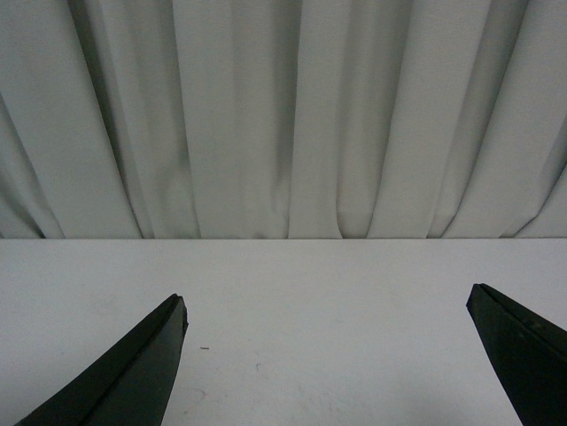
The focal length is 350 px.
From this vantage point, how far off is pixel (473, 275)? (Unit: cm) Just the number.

52

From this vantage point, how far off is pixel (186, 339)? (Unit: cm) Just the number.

42

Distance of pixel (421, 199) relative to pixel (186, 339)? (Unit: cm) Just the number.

38

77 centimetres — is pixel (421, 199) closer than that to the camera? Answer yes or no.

yes

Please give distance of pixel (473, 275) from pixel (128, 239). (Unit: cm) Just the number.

55

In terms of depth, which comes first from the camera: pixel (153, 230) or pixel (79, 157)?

pixel (79, 157)

